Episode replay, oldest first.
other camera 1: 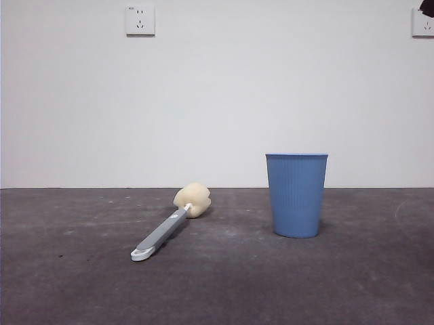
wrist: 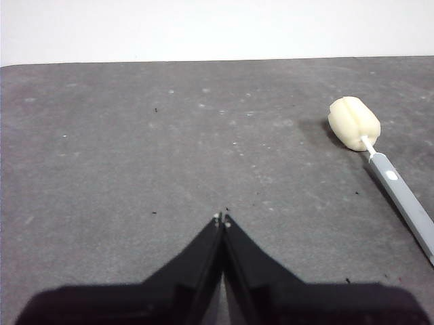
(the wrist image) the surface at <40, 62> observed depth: 67.7 centimeters
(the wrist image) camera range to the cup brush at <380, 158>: 35.8 centimeters
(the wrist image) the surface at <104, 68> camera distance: 66.4 centimeters
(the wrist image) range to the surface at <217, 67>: 69.3 centimeters
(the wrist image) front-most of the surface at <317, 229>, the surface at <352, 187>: the surface at <317, 229>
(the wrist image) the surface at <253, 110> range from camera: 51.1 centimeters
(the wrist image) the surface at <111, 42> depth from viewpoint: 67.9 centimeters
